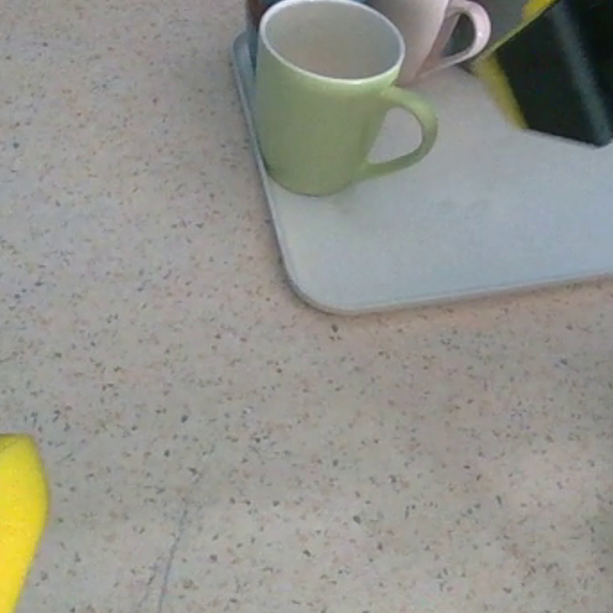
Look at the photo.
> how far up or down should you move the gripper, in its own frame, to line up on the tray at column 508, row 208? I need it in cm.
down by 13.7 cm
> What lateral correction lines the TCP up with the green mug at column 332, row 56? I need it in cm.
left by 3.6 cm
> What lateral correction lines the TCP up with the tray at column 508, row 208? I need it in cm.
right by 8.1 cm
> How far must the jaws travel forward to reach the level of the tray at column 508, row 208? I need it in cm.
around 36.5 cm
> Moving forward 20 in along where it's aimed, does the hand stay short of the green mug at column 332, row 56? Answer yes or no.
no
